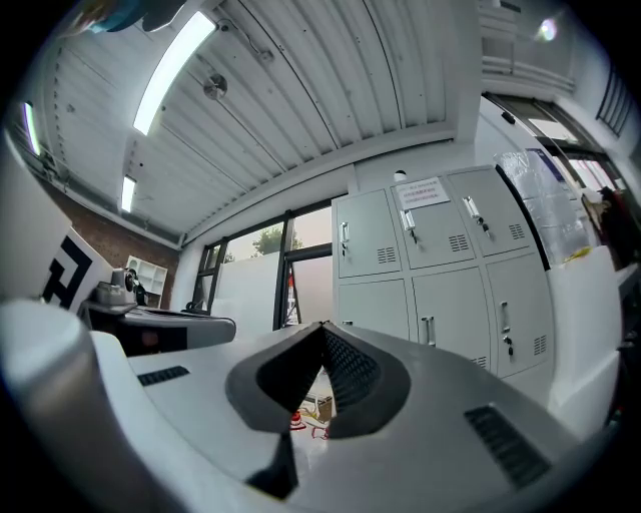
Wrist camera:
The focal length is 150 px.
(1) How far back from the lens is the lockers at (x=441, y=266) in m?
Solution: about 0.48 metres
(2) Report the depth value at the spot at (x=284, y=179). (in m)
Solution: about 1.80 metres
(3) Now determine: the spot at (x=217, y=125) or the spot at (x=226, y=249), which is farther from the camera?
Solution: the spot at (x=226, y=249)
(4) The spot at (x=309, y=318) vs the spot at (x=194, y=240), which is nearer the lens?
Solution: the spot at (x=309, y=318)
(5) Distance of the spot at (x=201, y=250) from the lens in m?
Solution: about 3.19 metres
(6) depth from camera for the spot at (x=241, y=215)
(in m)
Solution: about 2.29 metres
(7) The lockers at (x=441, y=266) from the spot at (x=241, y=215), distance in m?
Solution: about 2.62 metres
